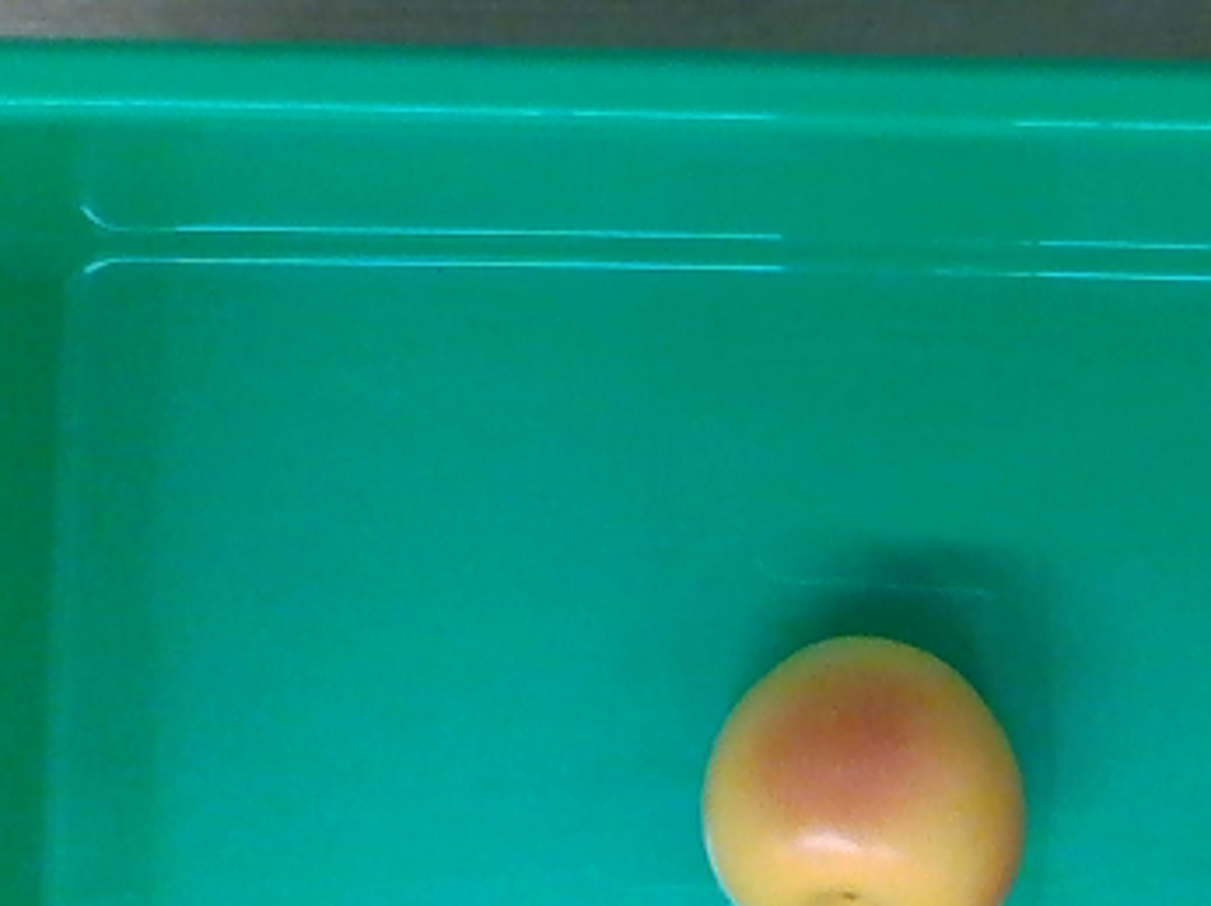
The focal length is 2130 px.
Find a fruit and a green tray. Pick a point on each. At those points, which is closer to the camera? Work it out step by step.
Fruit: at (859, 802), depth ≈ 39.0 cm
Green tray: at (267, 487), depth ≈ 44.8 cm
Depths: 39.0 < 44.8
Closer to the camera: fruit
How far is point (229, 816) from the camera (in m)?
0.448
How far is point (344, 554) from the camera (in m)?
0.448
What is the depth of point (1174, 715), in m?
0.444
